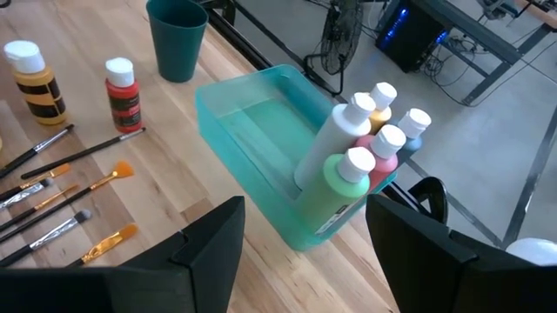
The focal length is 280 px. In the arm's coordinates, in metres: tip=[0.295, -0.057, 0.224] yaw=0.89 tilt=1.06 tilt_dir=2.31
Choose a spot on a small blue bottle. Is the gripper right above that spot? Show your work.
Small blue bottle: at (414, 122)
Going straight down, the gripper lands: below the image
Offset right in the image ≈ 0.159 m
Offset up in the image ≈ 0.172 m
Image right, in the arm's axes = (cos(yaw), sin(yaw)) = (cos(0.89), sin(0.89)) = (0.629, 0.777)
Image up, in the arm's axes = (-sin(yaw), cos(yaw)) = (-0.777, 0.629)
Move = offset right · image right + offset up · image up = 0.159 · (0.629, 0.777) + 0.172 · (-0.777, 0.629) = (-0.034, 0.232) m
Goal = tip + move = (0.295, -0.057) + (-0.034, 0.232) = (0.261, 0.175) m
Distance to move = √((-0.034)² + 0.232²) = 0.234 m
Lined up (within 0.02 m)? 0.234 ≥ 0.02, so no
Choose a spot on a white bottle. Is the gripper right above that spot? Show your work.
White bottle: at (346, 125)
Going straight down, the gripper lands: below the image
Offset right in the image ≈ 0.087 m
Offset up in the image ≈ 0.169 m
Image right, in the arm's axes = (cos(yaw), sin(yaw)) = (cos(0.89), sin(0.89)) = (0.629, 0.777)
Image up, in the arm's axes = (-sin(yaw), cos(yaw)) = (-0.777, 0.629)
Move = offset right · image right + offset up · image up = 0.087 · (0.629, 0.777) + 0.169 · (-0.777, 0.629) = (-0.077, 0.174) m
Goal = tip + move = (0.295, -0.057) + (-0.077, 0.174) = (0.218, 0.117) m
Distance to move = √((-0.077)² + 0.174²) = 0.190 m
Lined up (within 0.02 m)? 0.190 ≥ 0.02, so no
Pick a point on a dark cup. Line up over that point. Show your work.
Dark cup: at (178, 17)
Going straight down, the gripper lands: below the image
Offset right in the image ≈ -0.142 m
Offset up in the image ≈ 0.380 m
Image right, in the arm's axes = (cos(yaw), sin(yaw)) = (cos(0.89), sin(0.89)) = (0.629, 0.777)
Image up, in the arm's axes = (-sin(yaw), cos(yaw)) = (-0.777, 0.629)
Move = offset right · image right + offset up · image up = -0.142 · (0.629, 0.777) + 0.380 · (-0.777, 0.629) = (-0.385, 0.129) m
Goal = tip + move = (0.295, -0.057) + (-0.385, 0.129) = (-0.090, 0.072) m
Distance to move = √((-0.385)² + 0.129²) = 0.406 m
Lined up before moving (within 0.02 m)? 0.406 ≥ 0.02, so no
